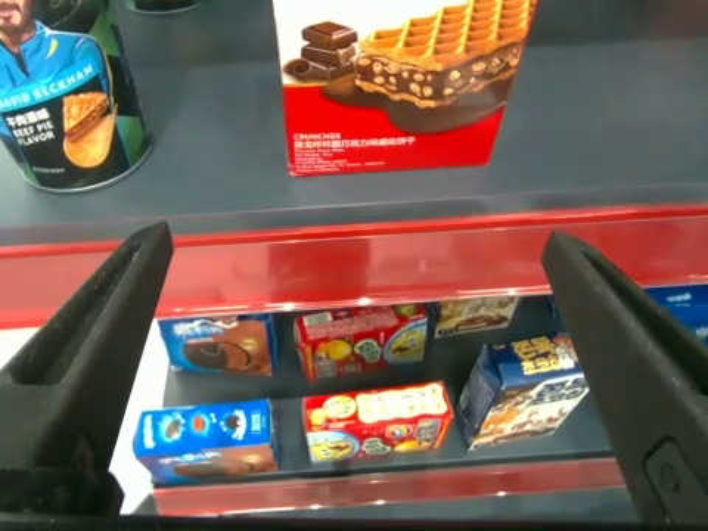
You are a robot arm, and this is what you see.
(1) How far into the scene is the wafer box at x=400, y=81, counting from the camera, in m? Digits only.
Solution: 0.20
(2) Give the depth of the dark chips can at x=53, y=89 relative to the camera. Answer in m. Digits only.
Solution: 0.19
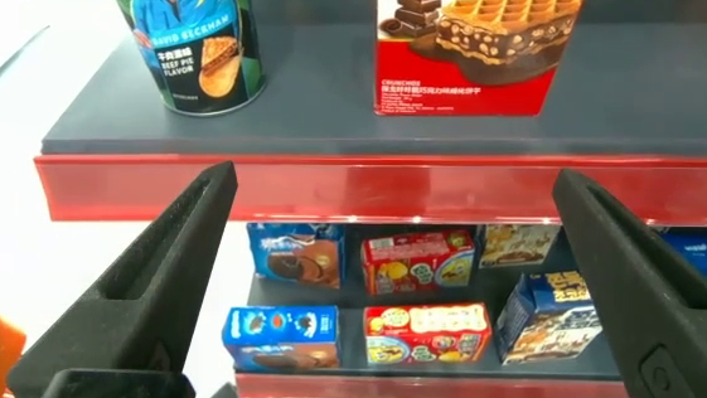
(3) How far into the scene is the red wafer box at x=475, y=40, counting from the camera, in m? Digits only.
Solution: 0.21
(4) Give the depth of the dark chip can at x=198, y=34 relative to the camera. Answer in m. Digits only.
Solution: 0.22
